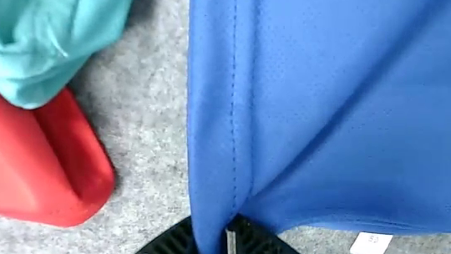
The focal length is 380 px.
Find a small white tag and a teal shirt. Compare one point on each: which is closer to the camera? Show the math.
Small white tag: pixel (370, 246), depth ~ 15.8 cm
Teal shirt: pixel (47, 14), depth ~ 9.8 cm
Depths: 9.8 < 15.8
Answer: teal shirt
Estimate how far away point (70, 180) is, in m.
0.130
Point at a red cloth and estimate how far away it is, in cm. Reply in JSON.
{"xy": [45, 170], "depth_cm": 12.3}
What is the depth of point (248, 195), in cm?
14.1
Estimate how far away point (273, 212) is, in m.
0.146
